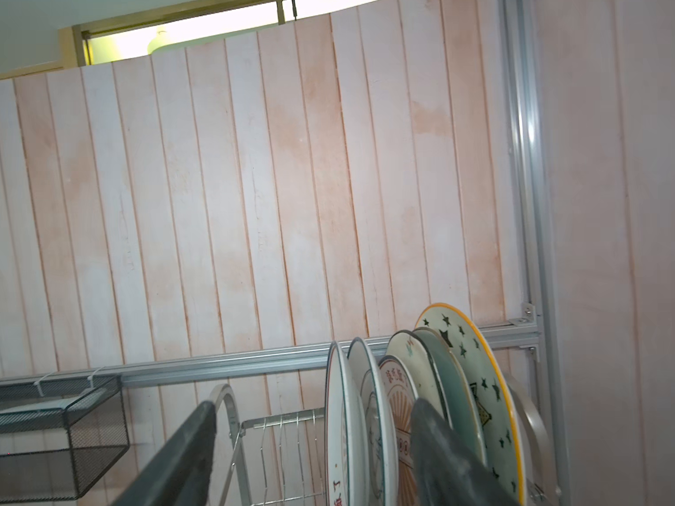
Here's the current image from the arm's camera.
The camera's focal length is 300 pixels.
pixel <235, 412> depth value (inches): 15.5
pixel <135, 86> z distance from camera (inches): 21.0
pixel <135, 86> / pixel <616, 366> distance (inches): 34.8
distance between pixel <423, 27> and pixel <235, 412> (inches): 25.7
